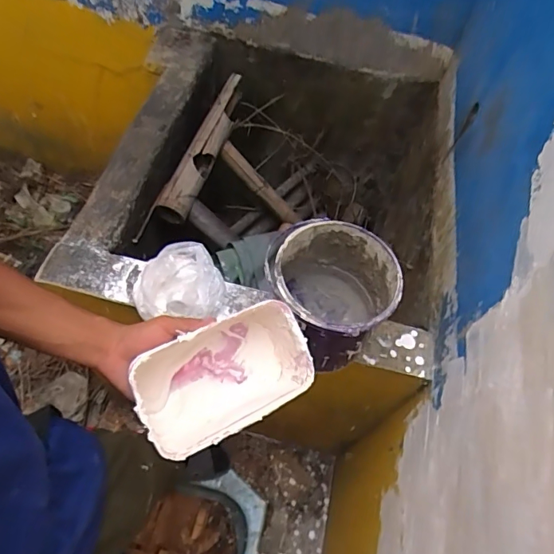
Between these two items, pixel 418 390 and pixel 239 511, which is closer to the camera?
pixel 418 390

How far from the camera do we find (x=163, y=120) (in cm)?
109.7

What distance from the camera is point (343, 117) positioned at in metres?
1.519

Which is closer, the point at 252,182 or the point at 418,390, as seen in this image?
the point at 418,390

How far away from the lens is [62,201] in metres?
1.831

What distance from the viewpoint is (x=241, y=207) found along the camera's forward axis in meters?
1.426

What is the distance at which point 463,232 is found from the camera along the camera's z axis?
858mm

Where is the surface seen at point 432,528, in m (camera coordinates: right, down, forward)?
(0.222, 0.360, 0.685)

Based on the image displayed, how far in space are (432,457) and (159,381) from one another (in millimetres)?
467

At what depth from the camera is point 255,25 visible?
127.1cm

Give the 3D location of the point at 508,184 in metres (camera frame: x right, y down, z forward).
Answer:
(0.365, -0.147, 0.744)

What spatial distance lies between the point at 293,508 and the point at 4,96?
5.754 ft

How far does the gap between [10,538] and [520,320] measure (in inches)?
22.75

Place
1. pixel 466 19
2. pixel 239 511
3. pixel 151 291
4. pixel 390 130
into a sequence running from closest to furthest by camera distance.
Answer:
1. pixel 151 291
2. pixel 466 19
3. pixel 239 511
4. pixel 390 130

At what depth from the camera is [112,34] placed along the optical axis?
1501mm

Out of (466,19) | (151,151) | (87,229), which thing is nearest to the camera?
(87,229)

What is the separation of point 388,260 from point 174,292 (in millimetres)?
359

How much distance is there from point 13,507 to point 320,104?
1384 millimetres

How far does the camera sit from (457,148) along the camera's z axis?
1.023m

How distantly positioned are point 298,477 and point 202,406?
1.016 meters

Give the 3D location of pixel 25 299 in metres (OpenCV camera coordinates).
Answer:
(-0.266, 0.023, 0.482)

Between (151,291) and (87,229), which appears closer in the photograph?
(151,291)

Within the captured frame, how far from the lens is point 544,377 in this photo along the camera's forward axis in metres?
0.494
